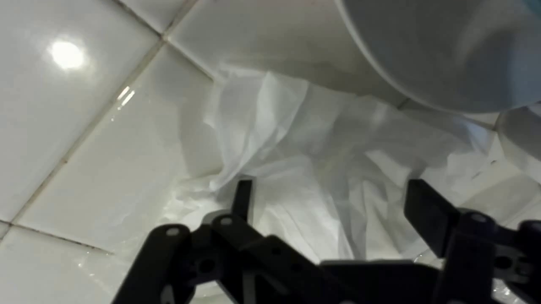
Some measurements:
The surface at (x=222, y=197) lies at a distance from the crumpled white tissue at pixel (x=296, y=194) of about 3.9 cm.
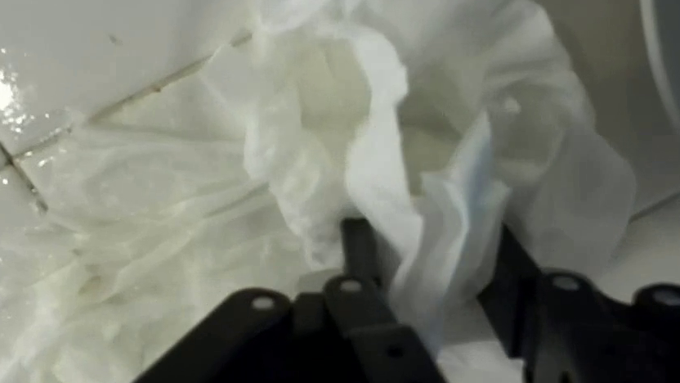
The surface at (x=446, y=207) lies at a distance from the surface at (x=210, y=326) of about 5.8 cm.
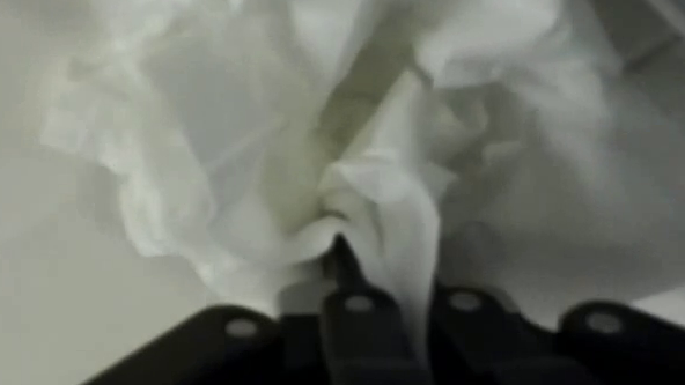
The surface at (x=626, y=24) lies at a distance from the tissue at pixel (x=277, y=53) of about 7.7 cm.
